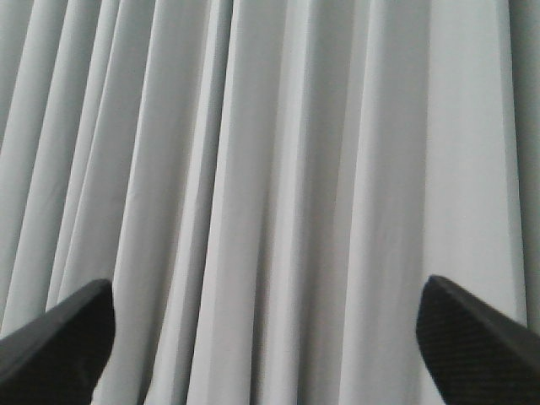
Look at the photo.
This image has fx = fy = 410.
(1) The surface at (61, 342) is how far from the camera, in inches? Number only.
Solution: 3.4
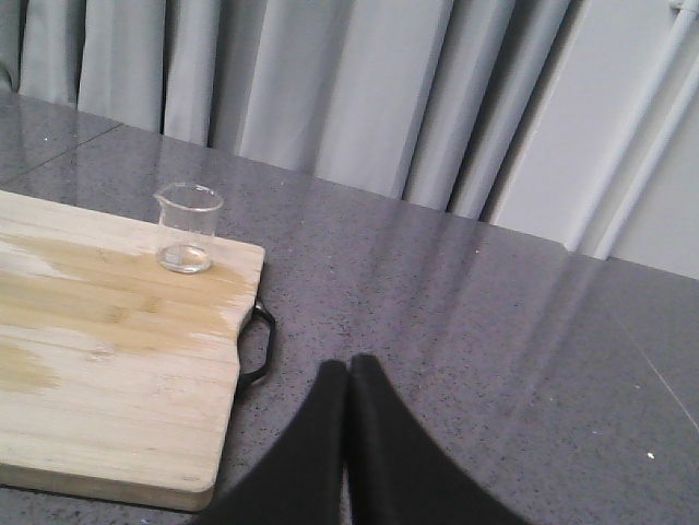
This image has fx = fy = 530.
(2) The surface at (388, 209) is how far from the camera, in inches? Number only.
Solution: 29.7
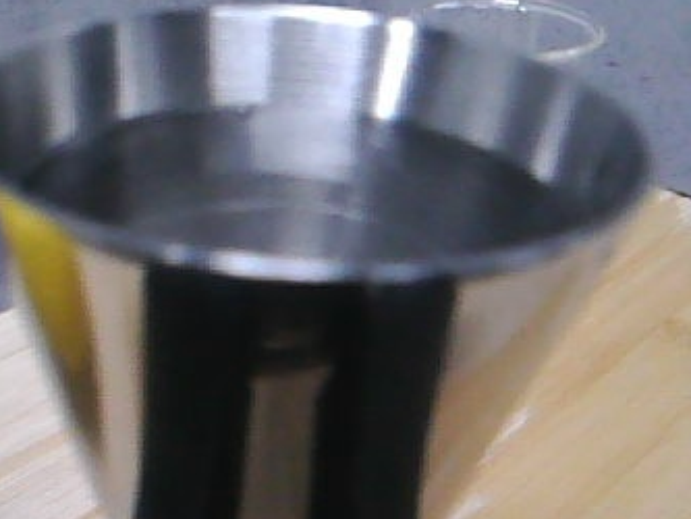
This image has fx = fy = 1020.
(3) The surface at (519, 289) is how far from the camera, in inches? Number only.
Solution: 2.2
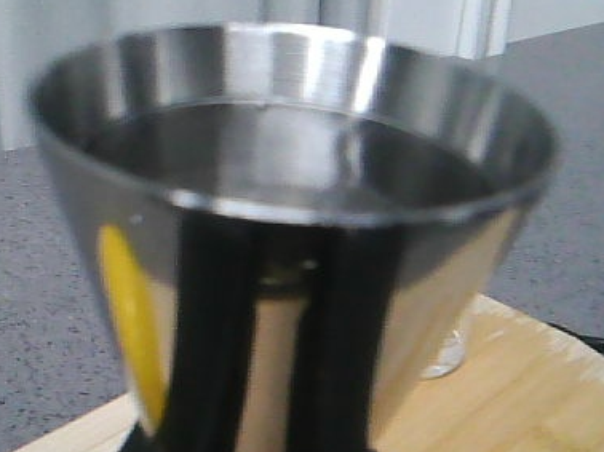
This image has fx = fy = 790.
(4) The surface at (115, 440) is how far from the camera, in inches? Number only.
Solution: 11.3
